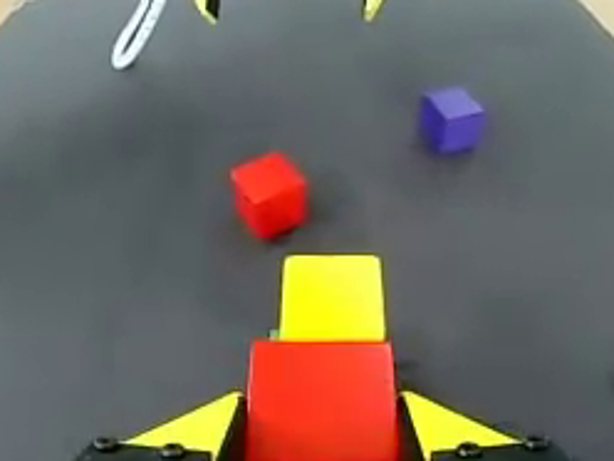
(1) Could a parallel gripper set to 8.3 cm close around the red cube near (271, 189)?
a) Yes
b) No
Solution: a
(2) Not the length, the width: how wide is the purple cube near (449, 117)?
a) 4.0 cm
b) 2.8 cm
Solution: a
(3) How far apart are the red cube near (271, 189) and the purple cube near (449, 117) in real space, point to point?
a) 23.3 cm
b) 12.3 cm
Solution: b
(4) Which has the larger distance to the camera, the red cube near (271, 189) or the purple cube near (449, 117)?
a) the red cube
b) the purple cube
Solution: b
